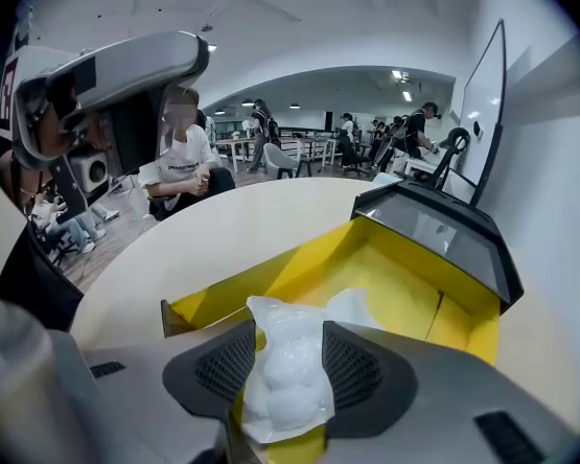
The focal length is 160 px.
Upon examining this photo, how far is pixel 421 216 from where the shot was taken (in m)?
0.190

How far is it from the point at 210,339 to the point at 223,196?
39.7 centimetres

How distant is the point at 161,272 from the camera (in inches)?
7.72

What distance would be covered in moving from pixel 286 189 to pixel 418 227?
0.343 m

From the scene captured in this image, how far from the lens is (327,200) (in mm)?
398

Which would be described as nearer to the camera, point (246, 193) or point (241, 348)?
point (241, 348)

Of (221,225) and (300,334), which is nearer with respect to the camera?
(300,334)

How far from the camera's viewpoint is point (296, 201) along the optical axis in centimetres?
38.6

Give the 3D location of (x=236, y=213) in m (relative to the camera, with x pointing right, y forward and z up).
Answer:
(-0.116, 0.332, 0.040)

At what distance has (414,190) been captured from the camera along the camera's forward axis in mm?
240

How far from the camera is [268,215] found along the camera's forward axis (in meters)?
0.328

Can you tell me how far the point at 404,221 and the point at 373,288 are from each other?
0.098 meters

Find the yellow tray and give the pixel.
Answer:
(238, 285)

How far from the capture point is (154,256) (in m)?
0.219

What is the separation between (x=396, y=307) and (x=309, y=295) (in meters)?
0.111

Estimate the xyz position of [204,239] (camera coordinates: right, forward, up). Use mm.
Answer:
(-151, 258, -13)

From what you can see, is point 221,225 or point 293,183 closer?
point 221,225

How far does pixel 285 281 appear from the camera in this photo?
0.612ft
